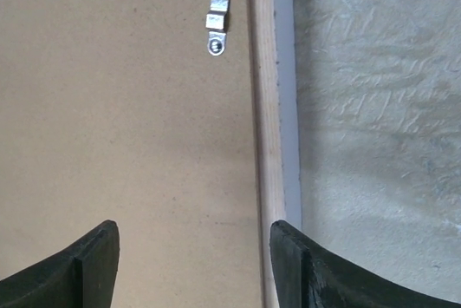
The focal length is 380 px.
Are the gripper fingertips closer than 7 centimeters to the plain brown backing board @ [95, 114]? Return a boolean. false
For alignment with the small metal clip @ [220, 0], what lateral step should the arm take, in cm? 1.1 centimeters right
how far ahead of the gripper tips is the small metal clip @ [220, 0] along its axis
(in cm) ~8.4 centimeters
